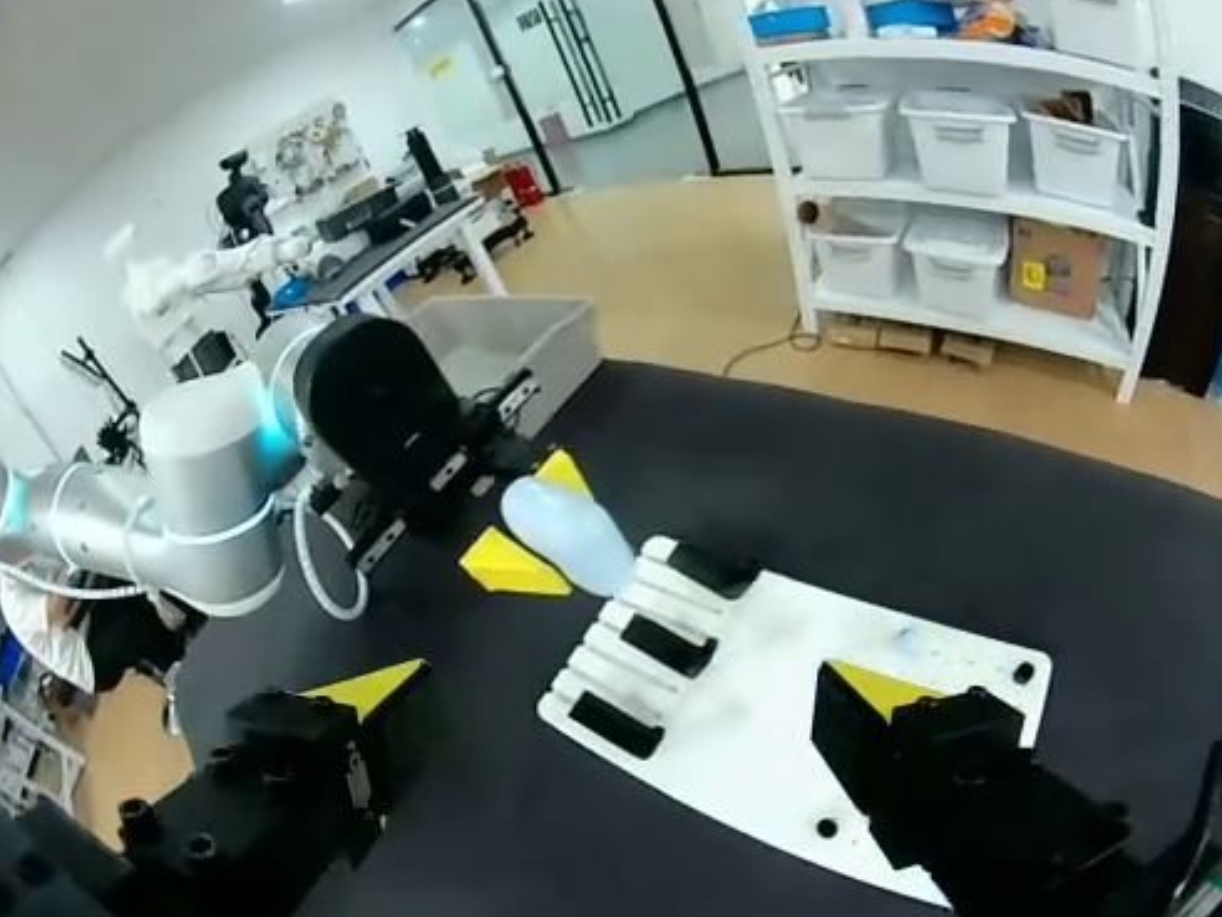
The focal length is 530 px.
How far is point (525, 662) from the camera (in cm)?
35.8
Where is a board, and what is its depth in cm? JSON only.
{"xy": [773, 739], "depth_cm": 26.9}
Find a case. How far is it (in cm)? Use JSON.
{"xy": [562, 535], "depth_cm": 18.2}
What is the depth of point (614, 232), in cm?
296.9
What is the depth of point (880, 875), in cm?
19.6
